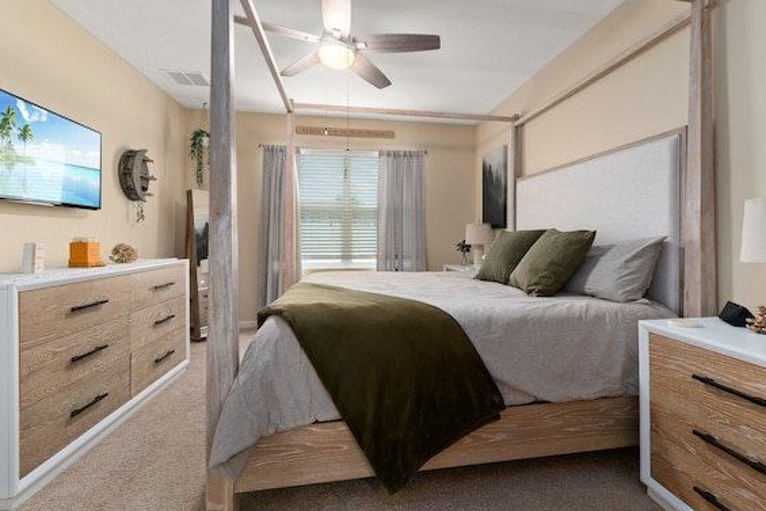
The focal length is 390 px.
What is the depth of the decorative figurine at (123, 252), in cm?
278.3
